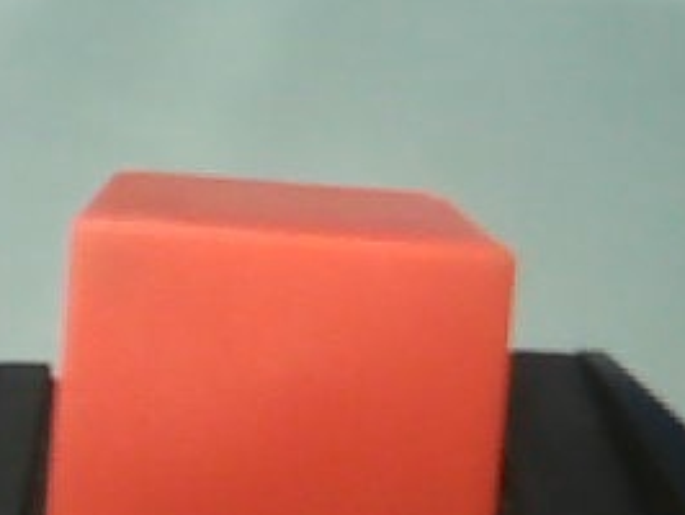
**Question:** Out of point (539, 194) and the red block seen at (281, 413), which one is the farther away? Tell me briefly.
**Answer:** Looks like point (539, 194).

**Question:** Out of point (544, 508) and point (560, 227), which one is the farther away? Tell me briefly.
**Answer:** Looks like point (560, 227).

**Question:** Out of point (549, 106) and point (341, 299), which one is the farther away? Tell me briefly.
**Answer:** Looks like point (549, 106).

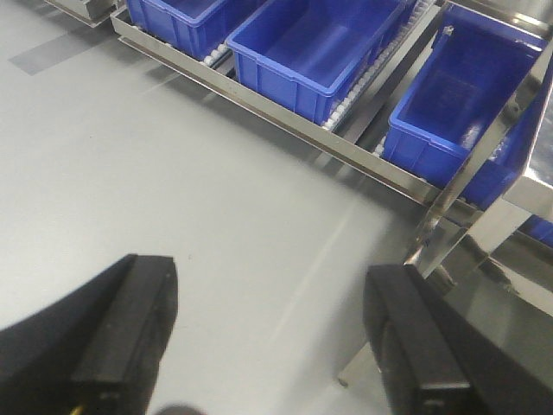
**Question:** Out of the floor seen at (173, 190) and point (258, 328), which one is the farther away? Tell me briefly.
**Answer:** Looks like the floor seen at (173, 190).

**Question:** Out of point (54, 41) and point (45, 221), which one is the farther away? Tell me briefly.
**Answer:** Looks like point (54, 41).

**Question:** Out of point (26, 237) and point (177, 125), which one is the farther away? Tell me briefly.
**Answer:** Looks like point (177, 125).

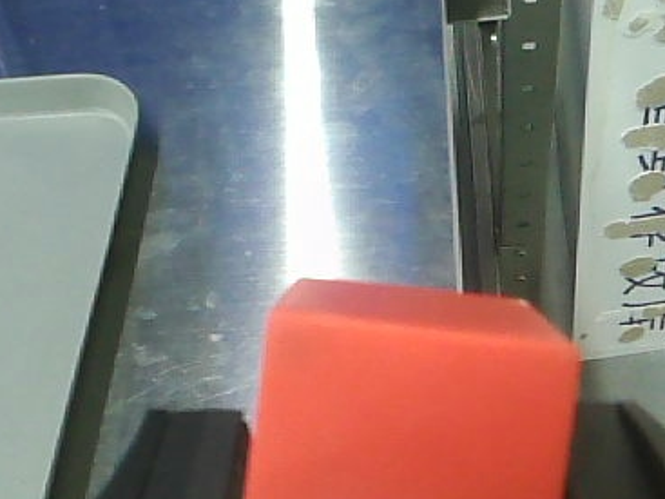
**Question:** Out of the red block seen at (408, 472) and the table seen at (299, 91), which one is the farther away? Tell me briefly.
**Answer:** Looks like the table.

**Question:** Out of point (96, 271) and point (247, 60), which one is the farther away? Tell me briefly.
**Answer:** Looks like point (247, 60).

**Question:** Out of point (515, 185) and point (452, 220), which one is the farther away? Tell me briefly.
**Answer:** Looks like point (515, 185).

